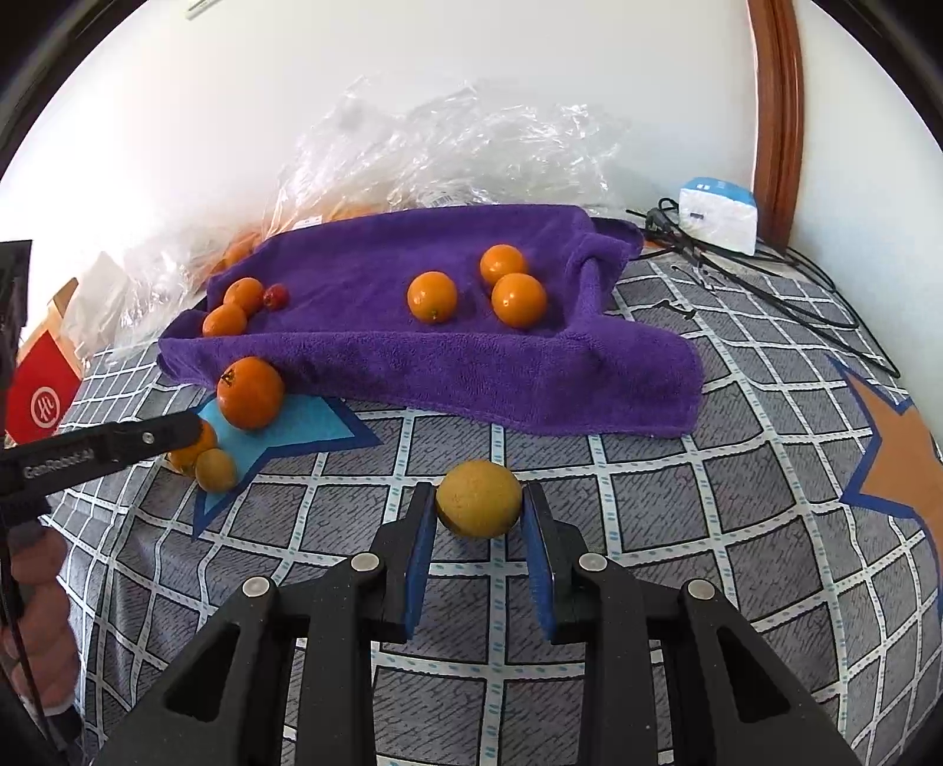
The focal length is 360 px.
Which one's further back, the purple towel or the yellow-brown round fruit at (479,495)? Farther: the purple towel
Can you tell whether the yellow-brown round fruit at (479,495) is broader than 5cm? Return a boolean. false
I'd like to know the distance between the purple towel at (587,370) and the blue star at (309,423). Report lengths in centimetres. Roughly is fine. Straight line: 14cm.
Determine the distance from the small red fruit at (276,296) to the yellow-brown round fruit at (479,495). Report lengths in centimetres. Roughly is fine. 25cm or so.
